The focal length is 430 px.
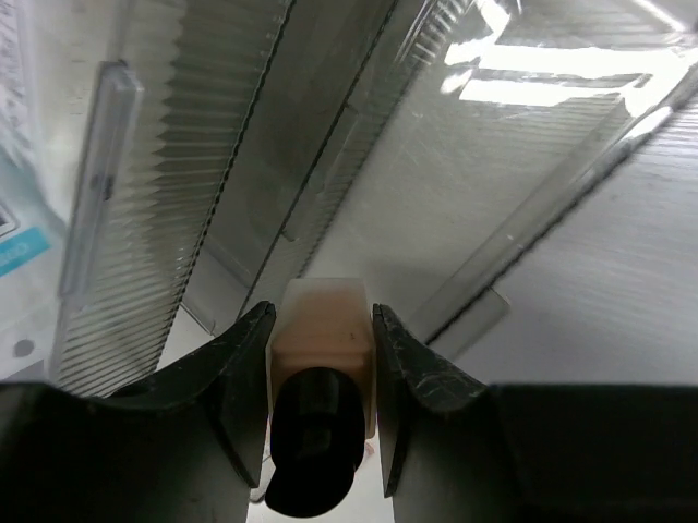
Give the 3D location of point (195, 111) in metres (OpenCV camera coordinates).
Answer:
(-0.040, -0.043, 0.118)

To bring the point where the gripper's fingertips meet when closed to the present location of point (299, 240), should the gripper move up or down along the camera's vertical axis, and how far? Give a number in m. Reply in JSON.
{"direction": "up", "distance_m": 0.030}

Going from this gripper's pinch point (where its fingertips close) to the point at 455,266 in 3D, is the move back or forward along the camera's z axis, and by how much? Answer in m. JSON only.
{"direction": "forward", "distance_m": 0.081}

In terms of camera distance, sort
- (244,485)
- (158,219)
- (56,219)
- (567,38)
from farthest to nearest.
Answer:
(567,38) > (56,219) > (158,219) > (244,485)

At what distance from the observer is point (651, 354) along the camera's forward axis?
0.194m

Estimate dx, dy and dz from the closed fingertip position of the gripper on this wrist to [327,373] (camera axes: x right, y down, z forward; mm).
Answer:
(2, 10, -43)

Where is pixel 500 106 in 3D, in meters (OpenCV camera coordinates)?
(0.075, -0.075, 0.200)

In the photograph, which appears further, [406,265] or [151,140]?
[406,265]

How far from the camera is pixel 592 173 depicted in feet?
0.619

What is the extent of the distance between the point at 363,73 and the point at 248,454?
5.62 inches

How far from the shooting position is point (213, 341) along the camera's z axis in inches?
4.12

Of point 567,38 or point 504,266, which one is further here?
point 504,266

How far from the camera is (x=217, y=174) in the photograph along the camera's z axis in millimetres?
144

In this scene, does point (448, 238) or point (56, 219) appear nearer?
point (56, 219)

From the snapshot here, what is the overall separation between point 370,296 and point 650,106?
0.537 ft

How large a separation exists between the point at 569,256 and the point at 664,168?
0.051m

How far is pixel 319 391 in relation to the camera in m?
0.101

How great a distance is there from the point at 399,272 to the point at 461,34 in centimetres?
12.5

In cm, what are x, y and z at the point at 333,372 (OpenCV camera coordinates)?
(-0.2, 2.7, 10.8)

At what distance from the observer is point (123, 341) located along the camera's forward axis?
0.170 metres

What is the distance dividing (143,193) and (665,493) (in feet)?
0.409

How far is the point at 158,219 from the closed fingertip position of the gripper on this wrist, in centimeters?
6.3

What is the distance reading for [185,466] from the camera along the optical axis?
0.063 m

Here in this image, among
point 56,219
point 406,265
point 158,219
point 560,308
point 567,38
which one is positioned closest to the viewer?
point 158,219

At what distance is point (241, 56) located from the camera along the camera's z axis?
0.393ft

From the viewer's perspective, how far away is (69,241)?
0.114 metres
